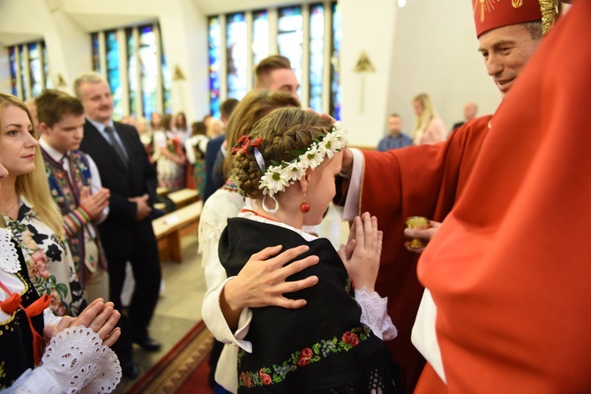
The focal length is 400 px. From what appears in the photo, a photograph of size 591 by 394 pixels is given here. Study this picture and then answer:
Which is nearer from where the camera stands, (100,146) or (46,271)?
(46,271)

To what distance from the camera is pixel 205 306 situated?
1172 mm

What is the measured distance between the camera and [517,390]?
60 centimetres

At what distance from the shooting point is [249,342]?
3.54 feet

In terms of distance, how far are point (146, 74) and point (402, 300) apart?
11.9 meters

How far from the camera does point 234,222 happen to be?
1137 millimetres

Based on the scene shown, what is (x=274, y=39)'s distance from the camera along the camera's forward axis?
11.2 metres

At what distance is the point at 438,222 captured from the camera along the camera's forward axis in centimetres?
148

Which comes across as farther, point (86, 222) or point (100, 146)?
point (100, 146)

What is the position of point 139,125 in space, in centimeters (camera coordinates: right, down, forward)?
(-358, -164, 909)

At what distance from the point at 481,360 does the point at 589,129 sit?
39 cm

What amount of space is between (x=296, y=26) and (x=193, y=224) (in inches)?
298

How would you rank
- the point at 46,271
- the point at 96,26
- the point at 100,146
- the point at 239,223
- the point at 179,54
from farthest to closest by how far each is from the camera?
the point at 179,54 > the point at 96,26 > the point at 100,146 > the point at 46,271 > the point at 239,223

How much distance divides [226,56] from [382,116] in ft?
20.1

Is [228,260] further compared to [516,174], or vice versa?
[228,260]

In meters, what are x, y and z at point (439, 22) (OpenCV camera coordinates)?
(2.32, -2.81, 6.35)

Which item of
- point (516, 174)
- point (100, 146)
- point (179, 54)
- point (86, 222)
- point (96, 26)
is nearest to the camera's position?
point (516, 174)

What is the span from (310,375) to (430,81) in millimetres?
7578

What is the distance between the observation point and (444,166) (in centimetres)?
158

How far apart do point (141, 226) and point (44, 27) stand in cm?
135

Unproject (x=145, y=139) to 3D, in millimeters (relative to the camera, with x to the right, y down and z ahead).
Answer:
(-3191, -1217, 8383)

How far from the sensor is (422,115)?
6133 mm

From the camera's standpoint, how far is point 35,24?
6.08 ft
